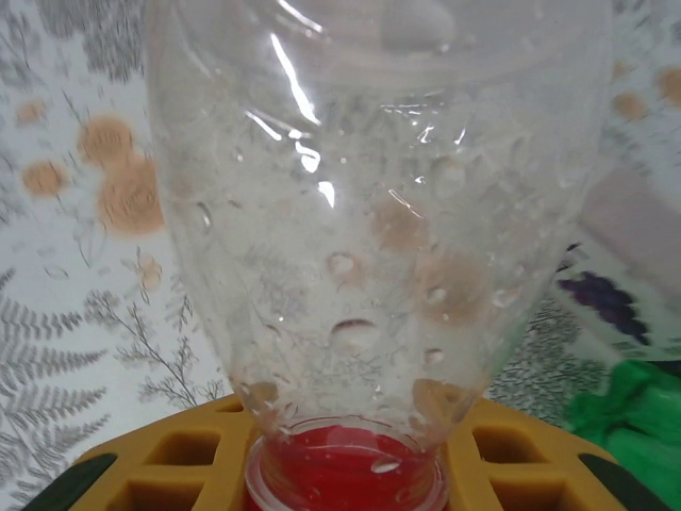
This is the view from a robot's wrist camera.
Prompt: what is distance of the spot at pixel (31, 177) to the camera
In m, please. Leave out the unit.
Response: 0.231

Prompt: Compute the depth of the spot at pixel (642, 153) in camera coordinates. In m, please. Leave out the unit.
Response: 0.243

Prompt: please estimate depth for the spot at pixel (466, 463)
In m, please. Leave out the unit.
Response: 0.061

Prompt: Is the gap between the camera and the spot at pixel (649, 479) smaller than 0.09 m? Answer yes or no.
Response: no

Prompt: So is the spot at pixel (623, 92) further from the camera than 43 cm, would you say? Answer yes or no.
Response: no

